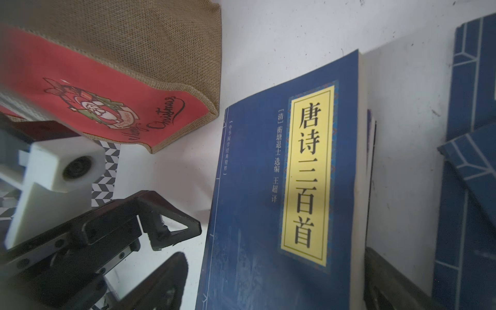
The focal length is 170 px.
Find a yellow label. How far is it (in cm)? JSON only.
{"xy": [305, 215], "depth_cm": 9.0}
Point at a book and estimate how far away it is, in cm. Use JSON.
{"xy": [285, 247], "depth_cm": 9.4}
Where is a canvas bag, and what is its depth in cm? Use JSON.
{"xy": [114, 63], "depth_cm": 16.1}
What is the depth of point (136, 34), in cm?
17.6
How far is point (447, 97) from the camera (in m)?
0.10
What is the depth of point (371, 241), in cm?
11.0
